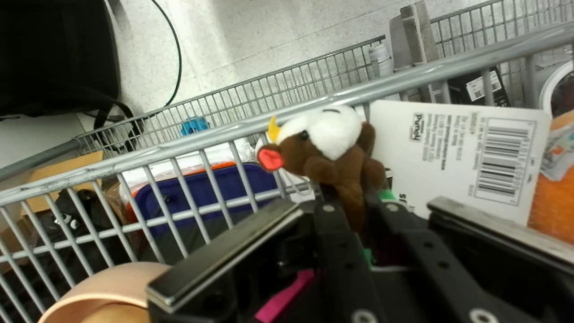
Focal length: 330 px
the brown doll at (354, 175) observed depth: 16 cm
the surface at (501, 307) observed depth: 7 cm
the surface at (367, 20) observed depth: 82 cm
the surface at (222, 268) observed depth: 9 cm
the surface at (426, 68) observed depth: 18 cm
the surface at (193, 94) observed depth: 95 cm
